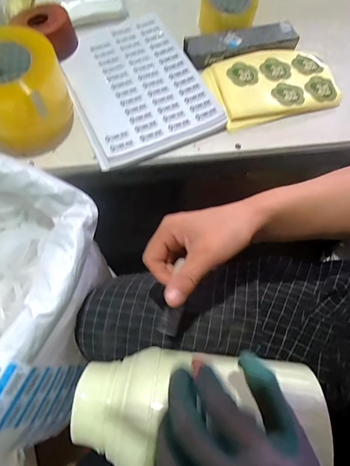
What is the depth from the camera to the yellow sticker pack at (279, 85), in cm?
51.9
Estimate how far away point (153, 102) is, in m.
0.494
